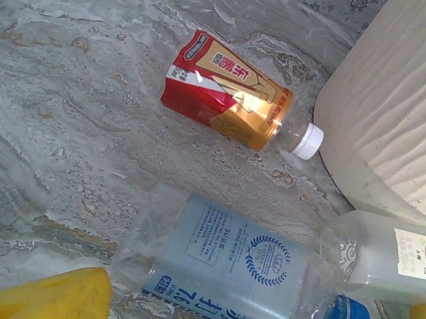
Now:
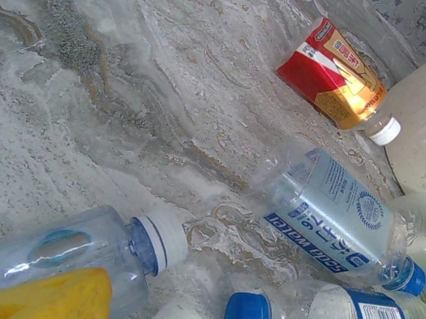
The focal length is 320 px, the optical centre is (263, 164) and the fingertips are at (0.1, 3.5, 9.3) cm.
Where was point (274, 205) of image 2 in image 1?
[136, 282]
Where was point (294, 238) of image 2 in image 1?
[185, 310]
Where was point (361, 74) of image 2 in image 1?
[253, 86]
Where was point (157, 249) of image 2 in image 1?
out of view
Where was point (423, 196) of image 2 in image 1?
[357, 214]
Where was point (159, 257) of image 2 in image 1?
out of view
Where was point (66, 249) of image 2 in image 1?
out of view
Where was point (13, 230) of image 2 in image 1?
out of view
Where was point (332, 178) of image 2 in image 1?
[205, 232]
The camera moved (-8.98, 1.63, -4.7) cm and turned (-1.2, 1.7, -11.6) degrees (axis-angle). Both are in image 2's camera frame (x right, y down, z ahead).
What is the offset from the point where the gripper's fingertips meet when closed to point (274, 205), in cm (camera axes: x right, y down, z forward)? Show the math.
In image 1: (136, 282)
Lens distortion: small
Corrected for the turn = (136, 282) rotated by (1.2, -1.7, 11.6) degrees = (105, 247)
Disparity in x = 105 - 274 = -169 px
Pixels from centre = 105 - 263 = -158 px
Depth = (focal length * move right - pixels from centre * move ahead) / disparity = (320 * (-8.98) - (-158) * (-4.7)) / (-169) = (-2873.6 - 742.6) / (-169) = -3616.2 / (-169) = 21.4 cm
Right of the camera = (x - centre x) * depth / focal length = (274 - 263) * 21.4 / 320 = 0.7 cm
Down from the camera = (y - centre y) * depth / focal length = (205 - 164) * 21.4 / 320 = 2.7 cm
Offset = (right, down, depth) - fingertips = (0.7, 2.7, 21.4) - (0.1, 3.5, 9.3) = (0.6, -0.8, 12.1) cm
Is that point where the fingertips would close? no
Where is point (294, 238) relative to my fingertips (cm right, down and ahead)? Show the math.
In image 1: (185, 310)
Lens distortion: small
Corrected for the turn = (185, 310) rotated by (1.2, -1.7, 11.6) degrees = (148, 284)
Disparity in x = 148 - 294 = -146 px
Pixels from centre = 148 - 263 = -115 px
Depth = (focal length * move right - pixels from centre * move ahead) / disparity = (320 * (-8.98) - (-115) * (-4.7)) / (-146) = (-2873.6 - 540.5) / (-146) = -3414.1 / (-146) = 23.4 cm
Right of the camera = (x - centre x) * depth / focal length = (294 - 263) * 23.4 / 320 = 2.3 cm
Down from the camera = (y - centre y) * depth / focal length = (238 - 164) * 23.4 / 320 = 5.4 cm
Offset = (right, down, depth) - fingertips = (2.3, 5.4, 23.4) - (0.1, 3.5, 9.3) = (2.2, 1.9, 14.1) cm
Is that point where the fingertips would close? no
